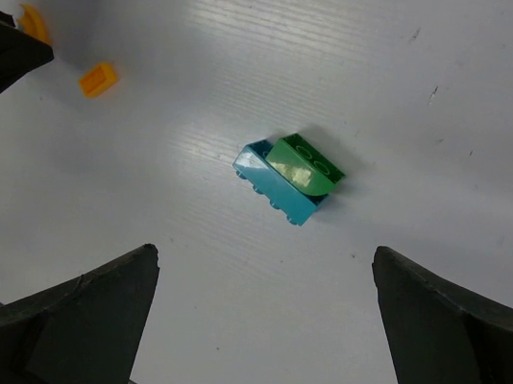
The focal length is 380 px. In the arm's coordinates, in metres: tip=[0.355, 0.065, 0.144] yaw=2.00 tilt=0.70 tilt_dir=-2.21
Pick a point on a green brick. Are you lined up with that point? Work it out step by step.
Green brick: at (306, 169)
Where the gripper would land, going straight down: (342, 186)
Gap right in the image ≈ -0.016 m
Gap up in the image ≈ 0.015 m
Image right, in the arm's axes = (cos(yaw), sin(yaw)) = (cos(2.00), sin(2.00)) = (-0.416, 0.909)
Image up, in the arm's axes = (-sin(yaw), cos(yaw)) = (-0.909, -0.416)
Move = gap right × image right + gap up × image up = -0.016 × (-0.416, 0.909) + 0.015 × (-0.909, -0.416) = (-0.007, -0.021) m
Goal = tip + move = (0.355, 0.065) + (-0.007, -0.021) = (0.348, 0.044) m
Length of the move = √((-0.007)² + (-0.021)²) = 0.022 m
Lined up (within 0.02 m)? 0.022 ≥ 0.02, so no
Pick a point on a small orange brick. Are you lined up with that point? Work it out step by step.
Small orange brick: at (102, 76)
Where the gripper would land, going straight down: (342, 186)
Gap right in the image ≈ -0.200 m
Gap up in the image ≈ 0.079 m
Image right, in the arm's axes = (cos(yaw), sin(yaw)) = (cos(2.00), sin(2.00)) = (-0.416, 0.909)
Image up, in the arm's axes = (-sin(yaw), cos(yaw)) = (-0.909, -0.416)
Move = gap right × image right + gap up × image up = -0.200 × (-0.416, 0.909) + 0.079 × (-0.909, -0.416) = (0.011, -0.215) m
Goal = tip + move = (0.355, 0.065) + (0.011, -0.215) = (0.366, -0.150) m
Length of the move = √(0.011² + (-0.215)²) = 0.215 m
Lined up (within 0.02 m)? 0.215 ≥ 0.02, so no
